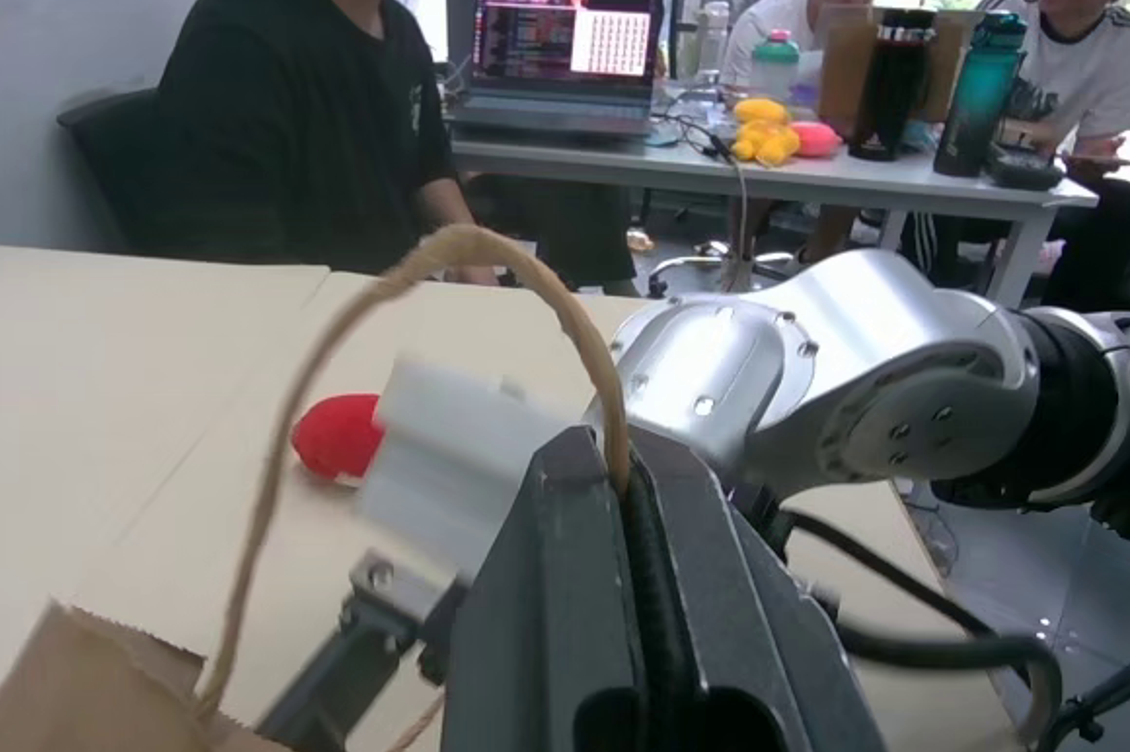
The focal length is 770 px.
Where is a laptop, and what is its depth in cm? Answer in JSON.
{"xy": [564, 57], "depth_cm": 134.6}
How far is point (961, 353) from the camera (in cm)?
20.6
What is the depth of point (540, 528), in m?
0.07
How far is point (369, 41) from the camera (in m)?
0.92
